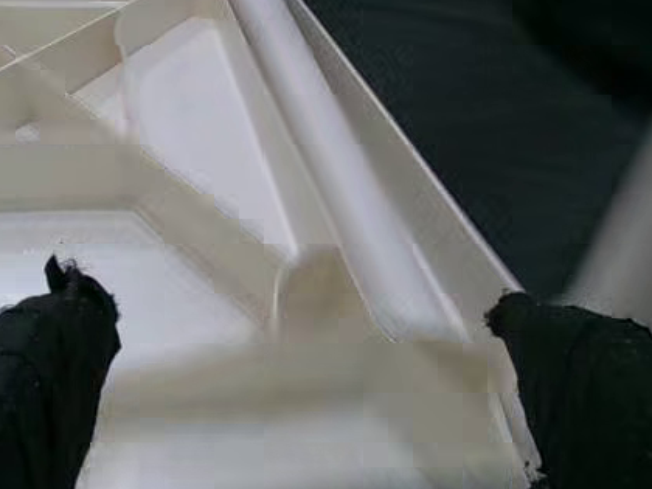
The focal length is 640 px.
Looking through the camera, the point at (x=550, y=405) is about 87 millimetres away.
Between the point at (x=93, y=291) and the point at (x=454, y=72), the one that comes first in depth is the point at (x=93, y=291).
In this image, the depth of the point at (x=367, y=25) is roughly 459 millimetres.
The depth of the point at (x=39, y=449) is 69 millimetres.
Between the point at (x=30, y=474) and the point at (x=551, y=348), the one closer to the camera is the point at (x=30, y=474).
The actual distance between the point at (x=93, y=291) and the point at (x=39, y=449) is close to 31 millimetres.
